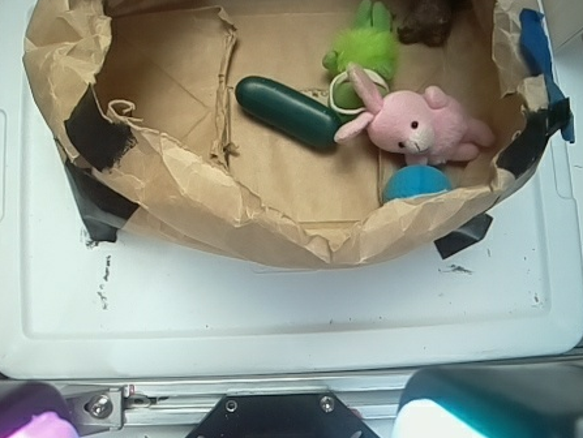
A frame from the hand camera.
<question>i need the depth for the pink plush at (419, 124)</question>
<answer>263mm</answer>
<question>What's the range from the camera to the spot at (324, 120)?</question>
<answer>277mm</answer>
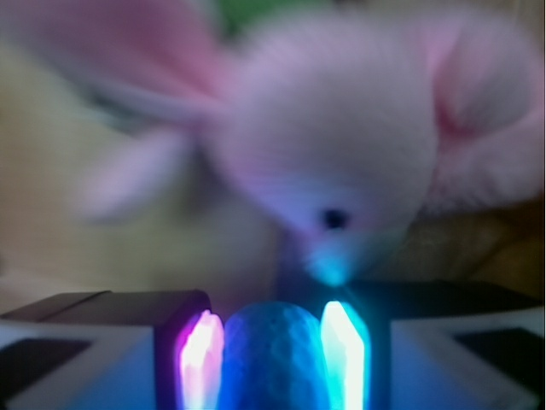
<question>i need the depth for the spot at (212, 246)</question>
<answer>83mm</answer>
<question>What's the range from the camera to the spot at (44, 67)?</question>
<answer>71mm</answer>
